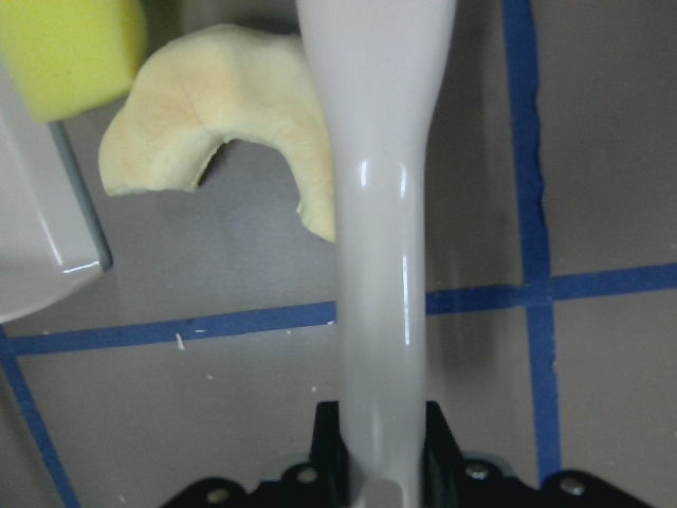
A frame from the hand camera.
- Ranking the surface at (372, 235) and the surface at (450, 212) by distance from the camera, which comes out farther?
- the surface at (450, 212)
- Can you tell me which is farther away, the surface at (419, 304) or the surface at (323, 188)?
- the surface at (323, 188)
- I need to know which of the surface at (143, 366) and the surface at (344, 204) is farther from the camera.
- the surface at (143, 366)
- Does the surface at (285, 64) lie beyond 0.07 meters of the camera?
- yes
